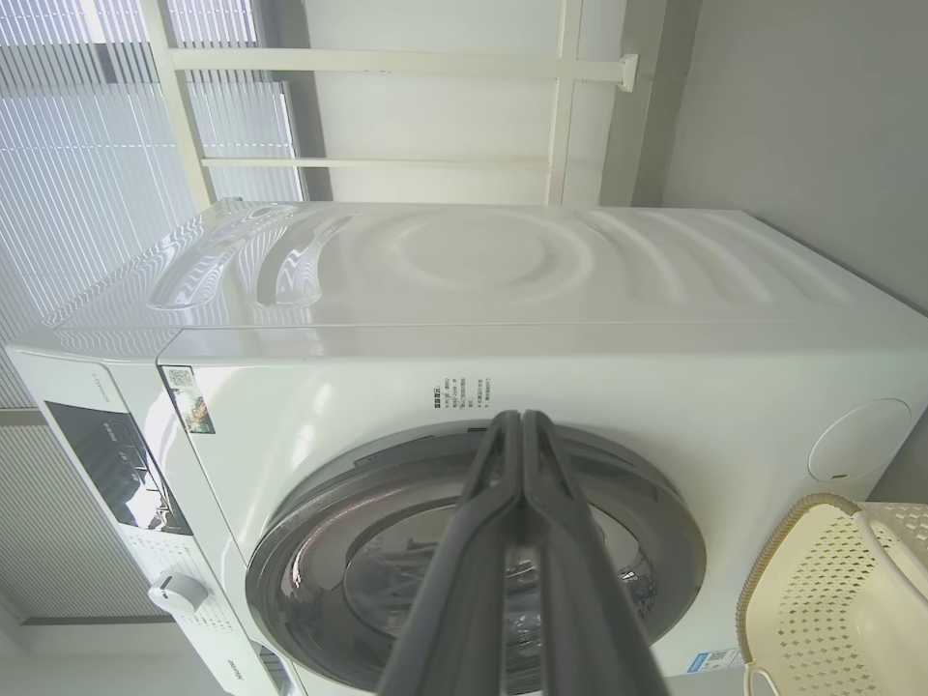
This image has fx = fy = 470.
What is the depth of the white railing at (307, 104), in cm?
104.4
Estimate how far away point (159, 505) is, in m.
0.45
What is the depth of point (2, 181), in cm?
116.3
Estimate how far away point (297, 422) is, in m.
0.40
